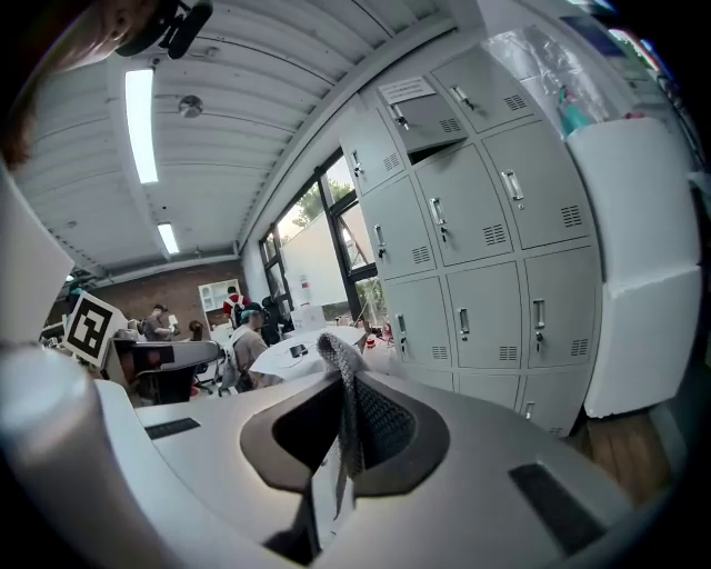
Prompt: Compute the depth of the point at x=263, y=190 in camera coordinates. Use a full sentence.
Response: The distance between the lens and the point at x=263, y=190 is 2.38m.

Prompt: What distance separates the point at x=431, y=380 from the point at x=356, y=401? Use a full sentence.
Response: The 3D distance between the point at x=431, y=380 and the point at x=356, y=401 comes to 0.86m.

Prompt: From the camera, how far is the point at x=356, y=401? Use a full sentence.
Response: The camera sees the point at x=356, y=401 at a depth of 0.09m.

Prompt: Of the point at x=343, y=176 and the point at x=266, y=233, which lies nearer to the camera? Use a full sentence.
Response: Weighing the point at x=343, y=176 against the point at x=266, y=233 for camera distance, the nearer is the point at x=343, y=176.

